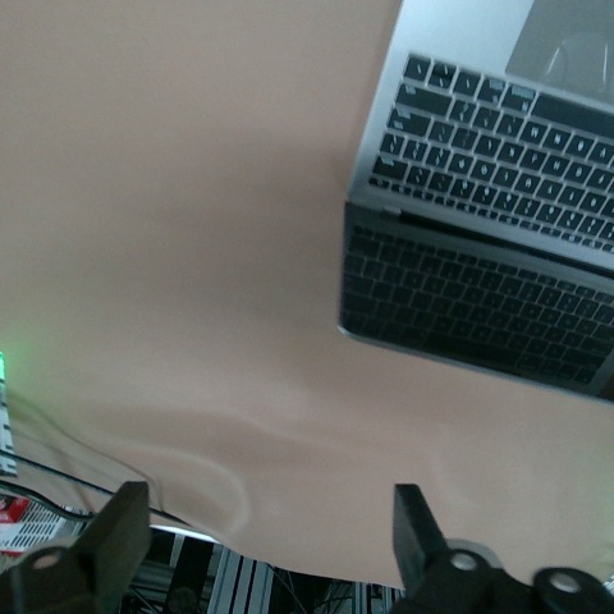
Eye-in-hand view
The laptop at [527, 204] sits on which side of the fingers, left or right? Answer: right
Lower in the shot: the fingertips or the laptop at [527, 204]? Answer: the fingertips
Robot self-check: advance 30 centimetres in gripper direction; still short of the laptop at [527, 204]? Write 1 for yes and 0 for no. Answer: 0
